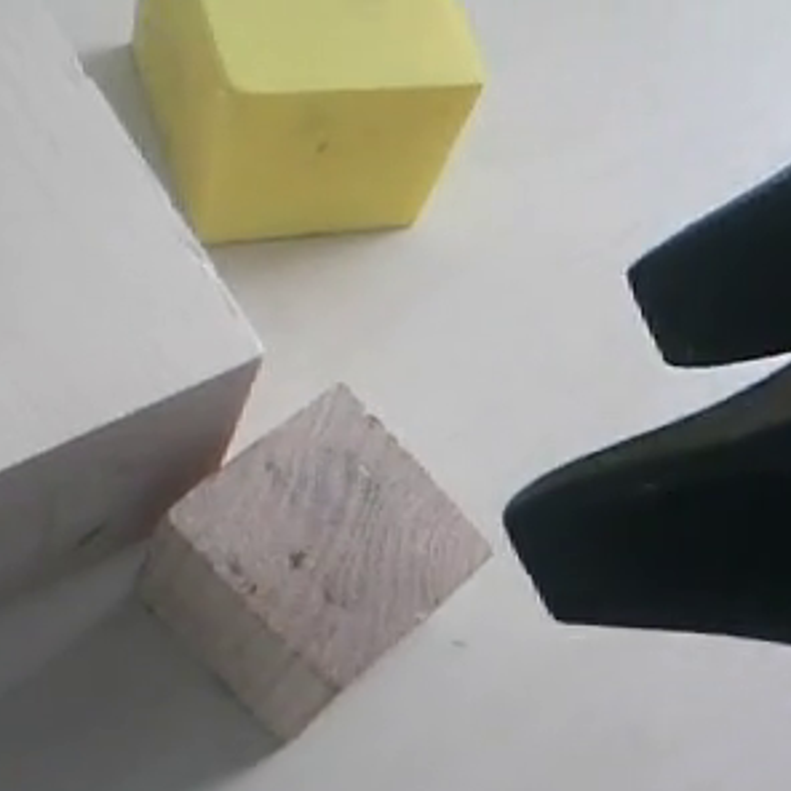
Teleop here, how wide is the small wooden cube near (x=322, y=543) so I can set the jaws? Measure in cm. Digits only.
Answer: 6.4
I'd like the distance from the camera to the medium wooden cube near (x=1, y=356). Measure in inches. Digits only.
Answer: 8.7
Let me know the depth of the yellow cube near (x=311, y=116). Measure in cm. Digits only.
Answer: 29.5
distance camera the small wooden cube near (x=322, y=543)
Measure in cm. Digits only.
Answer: 26.5
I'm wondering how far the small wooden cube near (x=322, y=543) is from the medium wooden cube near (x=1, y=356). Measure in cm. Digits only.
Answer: 6.9
